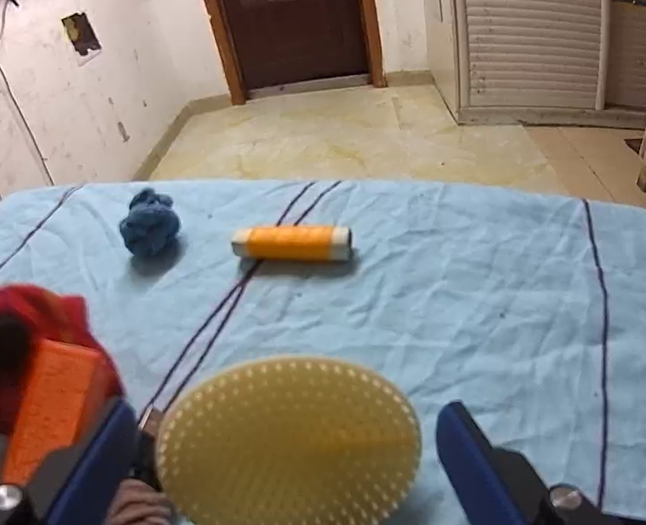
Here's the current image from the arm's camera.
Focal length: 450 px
Of the surface at (221, 387) and the surface at (550, 212), which has the smaller depth? Use a full sentence.
Answer: When the surface at (221, 387) and the surface at (550, 212) are compared by distance to the camera, the closer is the surface at (221, 387).
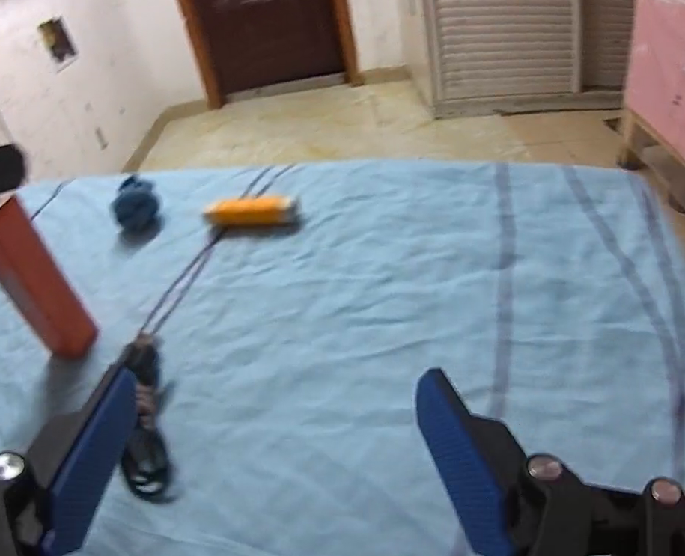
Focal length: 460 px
Of the surface at (74, 305) and the surface at (203, 155), which has the smaller depth? Use a full sentence.
Answer: When the surface at (74, 305) and the surface at (203, 155) are compared by distance to the camera, the closer is the surface at (74, 305).
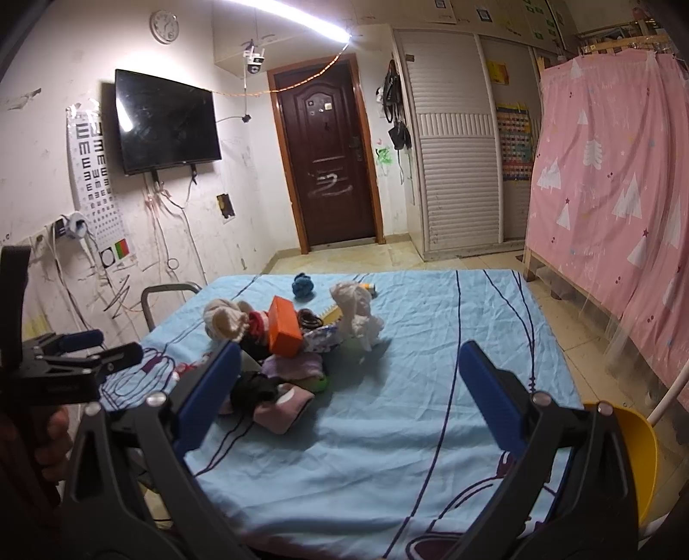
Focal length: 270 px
Of the surface at (527, 393) and the surface at (455, 326), which has the smaller depth? Use a full sentence.
Answer: When the surface at (527, 393) and the surface at (455, 326) are compared by distance to the camera, the closer is the surface at (527, 393).
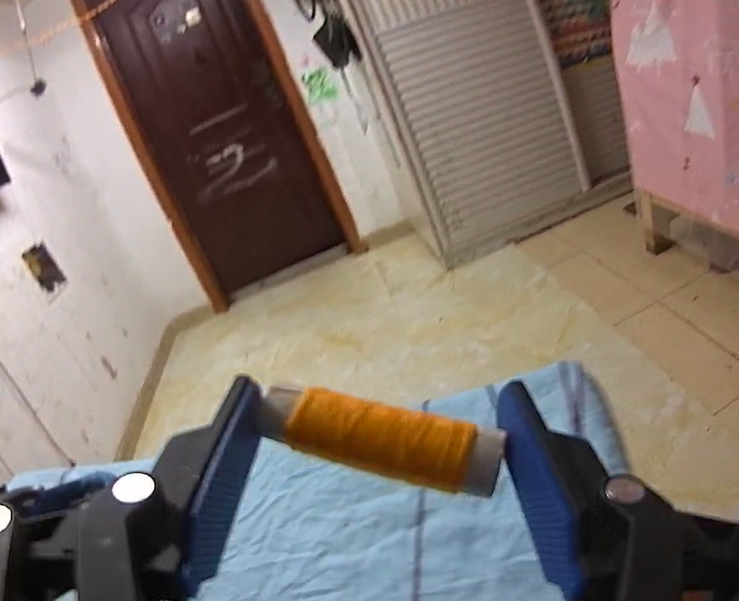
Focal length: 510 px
Of the surface at (31, 542) and the surface at (54, 98), which has the smaller depth? Use a full sentence.
Answer: When the surface at (31, 542) and the surface at (54, 98) are compared by distance to the camera, the closer is the surface at (31, 542).
